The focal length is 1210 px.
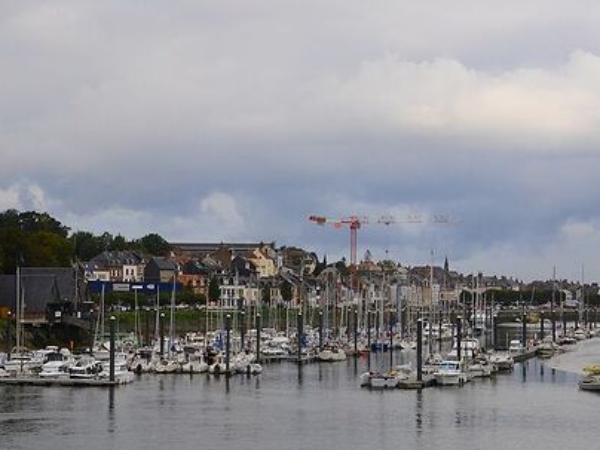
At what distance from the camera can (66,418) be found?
222 feet

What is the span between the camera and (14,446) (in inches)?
2188

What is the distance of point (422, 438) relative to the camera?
59284 mm

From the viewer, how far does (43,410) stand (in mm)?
71591

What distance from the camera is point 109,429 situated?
203ft

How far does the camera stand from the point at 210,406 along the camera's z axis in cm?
7430

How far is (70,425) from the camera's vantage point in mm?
63876

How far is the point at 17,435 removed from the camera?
59335 millimetres
